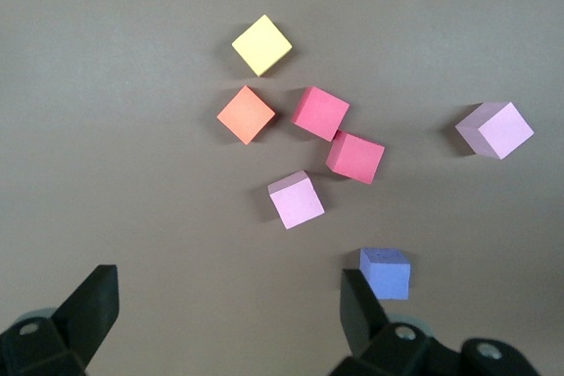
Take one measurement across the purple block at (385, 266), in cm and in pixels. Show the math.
Real size ≈ 7.7 cm
Endpoints: (385, 249), (385, 299)
Size in pixels = 299 - 249 = 50 px
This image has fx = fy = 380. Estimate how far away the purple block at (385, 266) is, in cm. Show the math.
Distance = focal length × real size / size in pixels = 380 × 7.7 / 50 = 58.5 cm
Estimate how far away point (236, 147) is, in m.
0.613
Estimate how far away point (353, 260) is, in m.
0.638
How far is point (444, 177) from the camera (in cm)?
61.9
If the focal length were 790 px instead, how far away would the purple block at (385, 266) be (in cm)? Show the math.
Distance = focal length × real size / size in pixels = 790 × 7.7 / 50 = 121.7 cm
